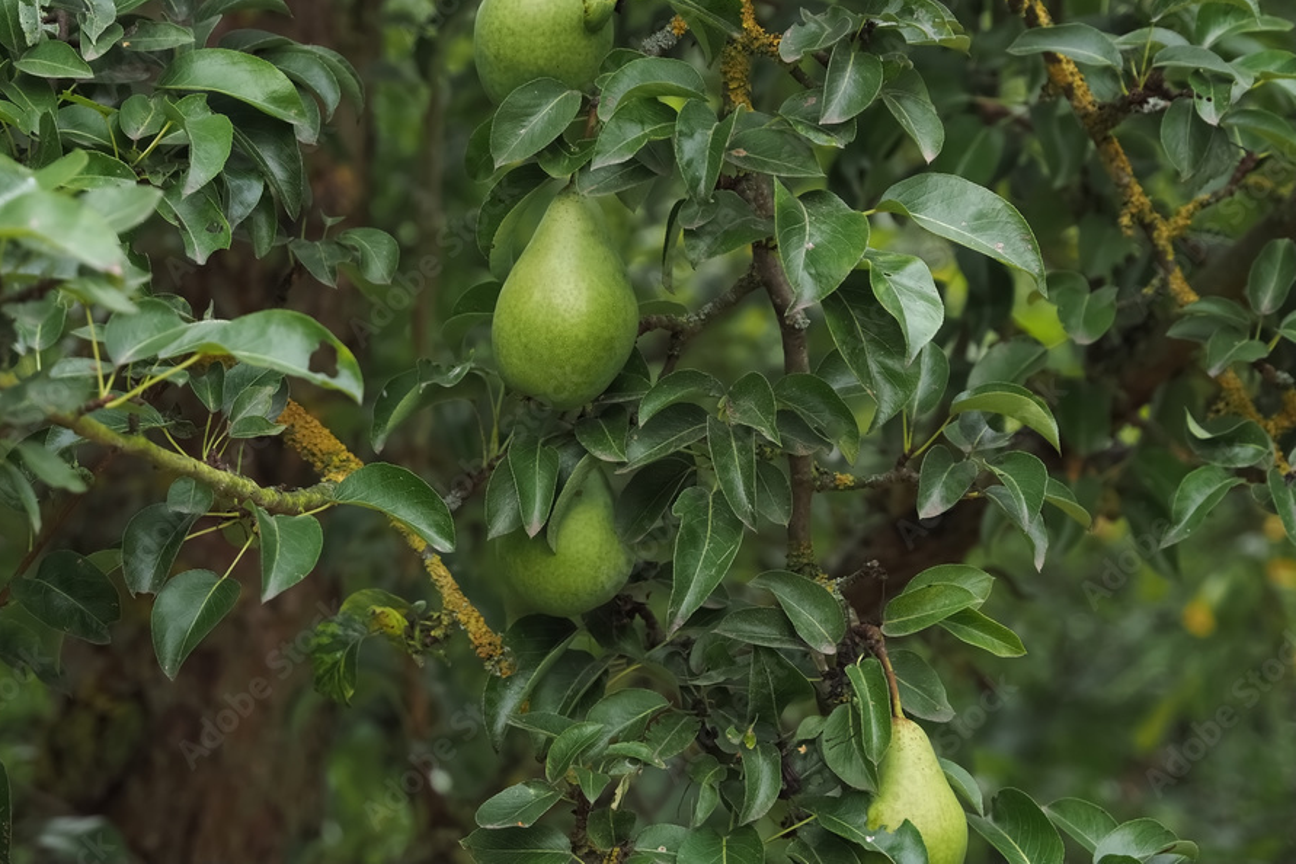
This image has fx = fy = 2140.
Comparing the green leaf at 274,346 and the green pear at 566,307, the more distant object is the green pear.
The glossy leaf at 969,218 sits 89 centimetres from the camera.
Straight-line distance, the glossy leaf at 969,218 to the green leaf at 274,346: 30 centimetres.
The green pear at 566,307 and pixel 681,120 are 10 centimetres apart.
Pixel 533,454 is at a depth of 94 centimetres.
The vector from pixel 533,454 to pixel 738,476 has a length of 10 centimetres.
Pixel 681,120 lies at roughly 87 centimetres from the camera.
